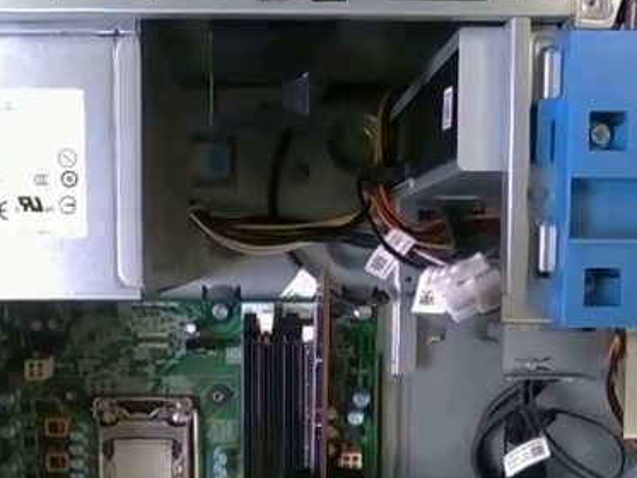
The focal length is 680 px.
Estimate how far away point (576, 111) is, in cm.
18.4
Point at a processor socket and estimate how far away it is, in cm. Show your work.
Location: (149, 436)
Opposite edges: (99, 460), (195, 460)
Span in pixels = 195 - 99 = 96 px
Actual span ≈ 4.8 cm
Depth = focal length * actual span / span in pixels = 680 * 4.8 / 96 = 34.0 cm
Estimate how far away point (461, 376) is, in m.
0.363
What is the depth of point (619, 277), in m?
0.188
